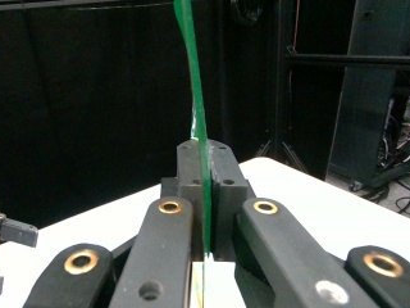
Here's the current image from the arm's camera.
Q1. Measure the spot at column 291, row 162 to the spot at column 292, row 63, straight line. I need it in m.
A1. 0.54

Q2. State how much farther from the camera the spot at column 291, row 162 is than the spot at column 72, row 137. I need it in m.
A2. 0.57

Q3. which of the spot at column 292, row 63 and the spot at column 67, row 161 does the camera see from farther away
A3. spot at column 292, row 63

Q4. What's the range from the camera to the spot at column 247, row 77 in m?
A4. 1.38

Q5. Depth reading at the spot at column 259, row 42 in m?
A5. 1.35

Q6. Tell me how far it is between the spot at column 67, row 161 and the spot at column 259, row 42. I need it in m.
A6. 1.02

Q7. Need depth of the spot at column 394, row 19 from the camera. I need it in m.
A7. 1.29

